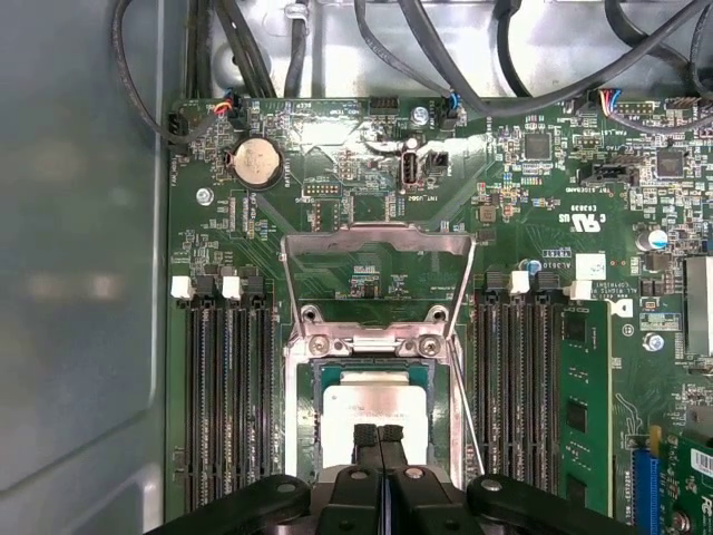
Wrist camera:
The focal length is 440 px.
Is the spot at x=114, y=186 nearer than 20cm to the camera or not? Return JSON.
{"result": true}

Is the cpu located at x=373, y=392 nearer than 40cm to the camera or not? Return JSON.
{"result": true}

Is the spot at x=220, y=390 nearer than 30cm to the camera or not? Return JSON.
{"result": true}

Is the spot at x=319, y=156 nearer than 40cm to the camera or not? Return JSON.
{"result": true}

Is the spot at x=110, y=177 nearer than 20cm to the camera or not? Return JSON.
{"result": true}

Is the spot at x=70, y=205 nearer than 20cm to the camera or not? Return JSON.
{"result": true}

